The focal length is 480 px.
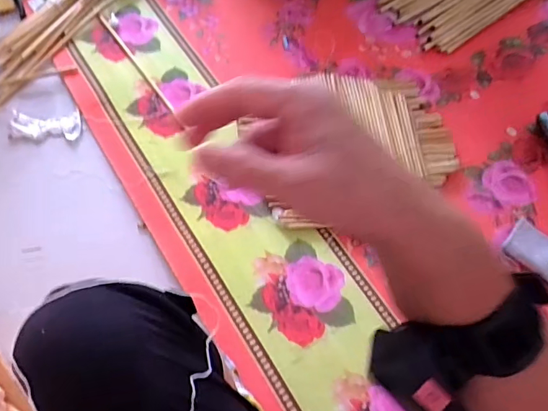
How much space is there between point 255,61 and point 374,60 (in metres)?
0.258

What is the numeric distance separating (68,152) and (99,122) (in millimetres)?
84

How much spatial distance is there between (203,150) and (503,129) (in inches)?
34.93

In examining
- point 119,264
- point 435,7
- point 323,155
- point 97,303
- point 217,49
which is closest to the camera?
point 323,155

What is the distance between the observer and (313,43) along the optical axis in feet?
3.435

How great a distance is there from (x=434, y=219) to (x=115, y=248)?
0.646 metres

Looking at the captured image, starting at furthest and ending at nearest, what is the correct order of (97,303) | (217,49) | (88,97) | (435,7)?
(435,7) > (217,49) > (88,97) > (97,303)

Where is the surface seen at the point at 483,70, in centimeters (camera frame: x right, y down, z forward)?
(43.8, -28.3, 103.3)

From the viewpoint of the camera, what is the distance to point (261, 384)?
0.721 m

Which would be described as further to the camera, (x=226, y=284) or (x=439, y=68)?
(x=439, y=68)

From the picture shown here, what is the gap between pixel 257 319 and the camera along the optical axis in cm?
76.3

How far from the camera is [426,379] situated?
10.41 inches

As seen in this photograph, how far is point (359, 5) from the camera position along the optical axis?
111.3 cm

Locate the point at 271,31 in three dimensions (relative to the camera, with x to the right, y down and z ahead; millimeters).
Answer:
(-7, -385, 1048)

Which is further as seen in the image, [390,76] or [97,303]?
[390,76]

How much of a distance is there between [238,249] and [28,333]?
19.77 inches

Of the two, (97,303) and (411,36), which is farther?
(411,36)

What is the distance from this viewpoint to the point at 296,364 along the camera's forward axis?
74.1 centimetres

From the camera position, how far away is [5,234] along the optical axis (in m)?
0.781

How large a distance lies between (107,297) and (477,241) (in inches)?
9.84

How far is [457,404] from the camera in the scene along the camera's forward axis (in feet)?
0.934

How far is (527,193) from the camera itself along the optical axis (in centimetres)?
90.9

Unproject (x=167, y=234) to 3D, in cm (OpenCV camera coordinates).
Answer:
(-18.4, 5.0, 80.9)
